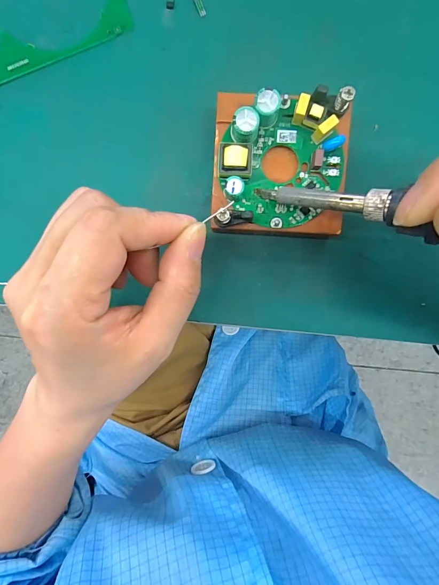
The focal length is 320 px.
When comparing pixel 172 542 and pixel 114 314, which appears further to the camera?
pixel 172 542

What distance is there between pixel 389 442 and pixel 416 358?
0.269 m

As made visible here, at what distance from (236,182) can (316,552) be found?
8.26 inches

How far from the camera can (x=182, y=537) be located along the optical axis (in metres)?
0.180

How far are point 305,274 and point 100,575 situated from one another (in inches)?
8.11

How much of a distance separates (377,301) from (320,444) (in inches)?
5.17

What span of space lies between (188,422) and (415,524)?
205mm

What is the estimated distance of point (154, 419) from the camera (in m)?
0.340

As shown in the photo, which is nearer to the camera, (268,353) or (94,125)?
(94,125)

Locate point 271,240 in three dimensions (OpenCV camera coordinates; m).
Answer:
(0.031, -0.031, 0.194)

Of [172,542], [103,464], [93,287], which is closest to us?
[93,287]

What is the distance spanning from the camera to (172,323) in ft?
0.447

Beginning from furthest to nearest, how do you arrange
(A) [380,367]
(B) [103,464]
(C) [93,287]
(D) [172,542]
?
(A) [380,367] → (B) [103,464] → (D) [172,542] → (C) [93,287]

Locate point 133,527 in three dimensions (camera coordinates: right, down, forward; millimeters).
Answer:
(-52, 141, 192)

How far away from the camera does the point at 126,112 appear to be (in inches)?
7.65

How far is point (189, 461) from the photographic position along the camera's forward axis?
27.0 cm

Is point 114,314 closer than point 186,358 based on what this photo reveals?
Yes

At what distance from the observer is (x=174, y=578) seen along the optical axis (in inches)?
6.61

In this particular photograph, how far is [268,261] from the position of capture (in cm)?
19.6

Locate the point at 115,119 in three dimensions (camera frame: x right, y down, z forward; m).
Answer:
(-0.064, -0.106, 0.195)

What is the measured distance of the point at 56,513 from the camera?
21.2cm

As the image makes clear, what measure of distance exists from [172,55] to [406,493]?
0.309 m

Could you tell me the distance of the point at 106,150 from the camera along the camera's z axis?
19.8 cm
